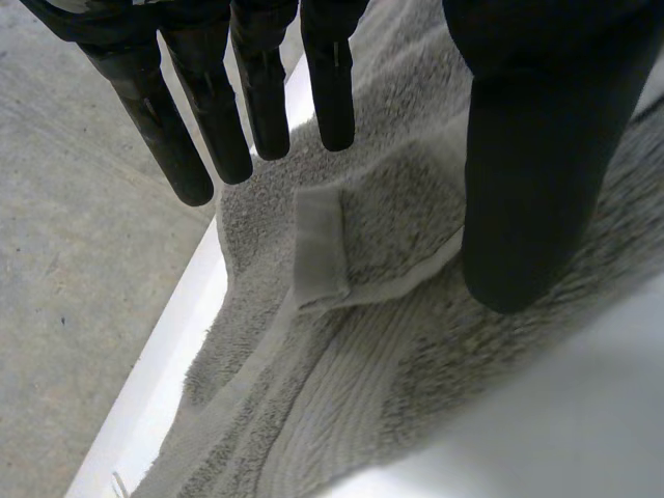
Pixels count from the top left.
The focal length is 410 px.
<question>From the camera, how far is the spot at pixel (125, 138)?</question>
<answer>about 56.6cm</answer>
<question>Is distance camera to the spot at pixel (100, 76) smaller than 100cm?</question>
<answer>yes</answer>
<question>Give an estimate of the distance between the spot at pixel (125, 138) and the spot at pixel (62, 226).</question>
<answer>about 14.9cm</answer>
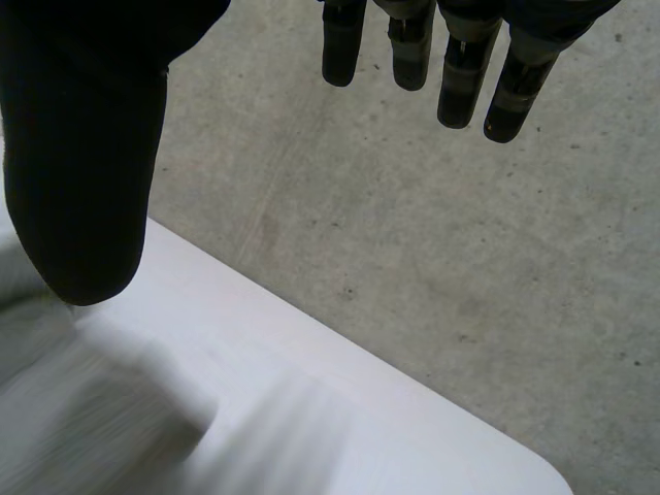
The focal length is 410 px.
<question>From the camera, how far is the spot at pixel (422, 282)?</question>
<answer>about 67.6cm</answer>
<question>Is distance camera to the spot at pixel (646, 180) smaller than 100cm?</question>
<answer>yes</answer>
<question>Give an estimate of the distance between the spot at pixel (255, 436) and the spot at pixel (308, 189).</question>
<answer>about 41.3cm</answer>
